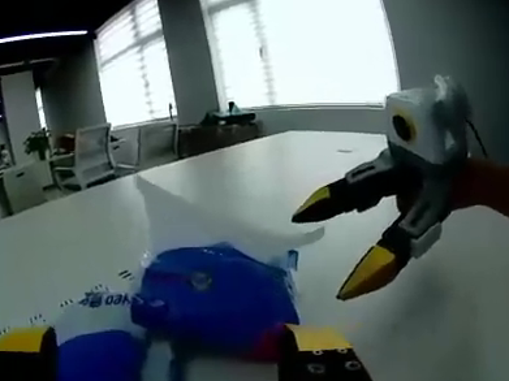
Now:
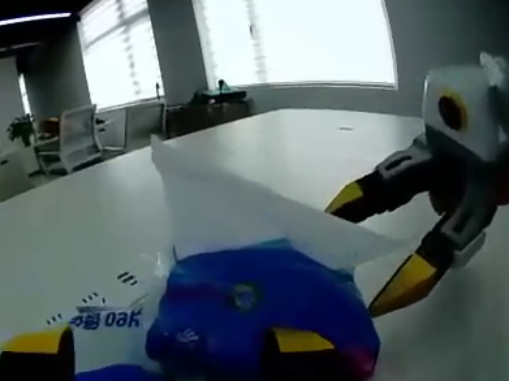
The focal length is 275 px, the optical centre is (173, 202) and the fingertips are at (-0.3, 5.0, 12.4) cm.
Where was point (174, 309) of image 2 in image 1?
[151, 288]
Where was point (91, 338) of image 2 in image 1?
[94, 313]
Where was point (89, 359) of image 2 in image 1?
[89, 326]
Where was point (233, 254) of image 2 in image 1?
[194, 250]
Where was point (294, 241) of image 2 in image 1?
[236, 243]
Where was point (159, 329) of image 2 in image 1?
[138, 300]
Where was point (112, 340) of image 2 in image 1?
[110, 313]
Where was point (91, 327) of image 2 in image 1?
[95, 305]
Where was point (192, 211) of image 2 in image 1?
[166, 221]
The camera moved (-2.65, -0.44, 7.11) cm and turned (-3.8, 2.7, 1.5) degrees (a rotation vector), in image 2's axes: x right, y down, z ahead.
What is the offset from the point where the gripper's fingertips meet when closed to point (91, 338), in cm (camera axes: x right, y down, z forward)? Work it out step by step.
In image 1: (94, 313)
Lens distortion: too large to triangulate
Estimated depth ≈ 17.1 cm
Right of the camera ≈ -5.8 cm
Down from the camera ≈ 9.7 cm
Offset = (right, down, depth) - fingertips = (-5.8, 9.7, 17.1) - (-0.3, 5.0, 12.4) = (-5.5, 4.7, 4.7) cm
Between the fingers? no
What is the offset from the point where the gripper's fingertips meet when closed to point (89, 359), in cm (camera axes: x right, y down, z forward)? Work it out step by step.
In image 1: (89, 326)
Lens distortion: too large to triangulate
Estimated depth ≈ 15.4 cm
Right of the camera ≈ -5.6 cm
Down from the camera ≈ 10.4 cm
Offset = (right, down, depth) - fingertips = (-5.6, 10.4, 15.4) - (-0.3, 5.0, 12.4) = (-5.3, 5.4, 3.0) cm
Between the fingers? no
